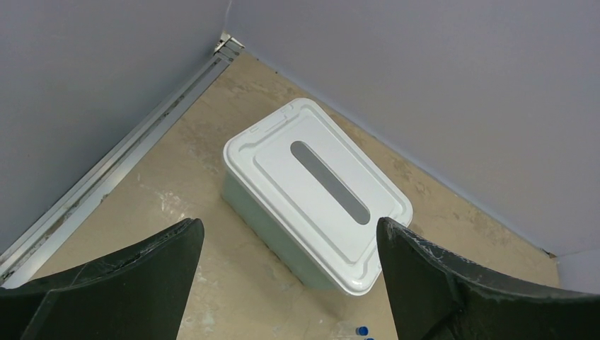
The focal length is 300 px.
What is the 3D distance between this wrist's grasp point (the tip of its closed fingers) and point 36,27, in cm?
31.9

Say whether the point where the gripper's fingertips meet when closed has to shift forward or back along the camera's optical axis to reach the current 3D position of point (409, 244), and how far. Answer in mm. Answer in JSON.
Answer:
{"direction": "back", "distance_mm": 43}

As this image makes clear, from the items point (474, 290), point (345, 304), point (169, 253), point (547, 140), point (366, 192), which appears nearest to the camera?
point (474, 290)

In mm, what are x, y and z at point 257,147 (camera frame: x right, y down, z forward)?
(-69, -37, 443)

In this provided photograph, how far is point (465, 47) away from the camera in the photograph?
0.583m

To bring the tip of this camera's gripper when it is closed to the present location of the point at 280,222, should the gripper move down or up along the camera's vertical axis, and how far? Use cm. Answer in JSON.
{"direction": "down", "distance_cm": 4.1}

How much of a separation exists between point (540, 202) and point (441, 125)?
360 mm

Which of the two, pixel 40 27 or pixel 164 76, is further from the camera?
pixel 164 76

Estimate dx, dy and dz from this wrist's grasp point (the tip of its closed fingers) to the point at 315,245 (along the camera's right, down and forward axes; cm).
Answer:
(2.2, 7.3, 26.2)

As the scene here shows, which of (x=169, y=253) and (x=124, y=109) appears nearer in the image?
(x=169, y=253)

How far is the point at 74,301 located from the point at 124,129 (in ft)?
1.843

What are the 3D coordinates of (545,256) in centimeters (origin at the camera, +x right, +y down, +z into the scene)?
(73.1, 25.2, 91.3)

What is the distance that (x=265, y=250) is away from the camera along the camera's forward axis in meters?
0.543

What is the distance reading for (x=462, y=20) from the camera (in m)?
0.551

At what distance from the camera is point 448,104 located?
0.685 metres

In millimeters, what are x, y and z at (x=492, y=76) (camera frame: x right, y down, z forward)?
(379, -195, 606)

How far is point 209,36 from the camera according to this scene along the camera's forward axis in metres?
0.681

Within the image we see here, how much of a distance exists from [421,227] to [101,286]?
0.749m

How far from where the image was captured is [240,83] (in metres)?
0.696

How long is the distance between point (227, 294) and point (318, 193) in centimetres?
21.9

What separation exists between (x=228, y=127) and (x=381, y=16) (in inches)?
14.88

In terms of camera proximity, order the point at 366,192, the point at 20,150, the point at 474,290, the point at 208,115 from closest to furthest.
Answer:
the point at 474,290 < the point at 20,150 < the point at 366,192 < the point at 208,115

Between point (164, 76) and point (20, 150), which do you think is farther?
point (164, 76)

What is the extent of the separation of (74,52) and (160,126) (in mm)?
239

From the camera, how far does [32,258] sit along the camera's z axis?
40.9 cm

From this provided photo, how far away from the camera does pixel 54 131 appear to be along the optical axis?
15.12 inches

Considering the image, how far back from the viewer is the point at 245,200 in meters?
0.475
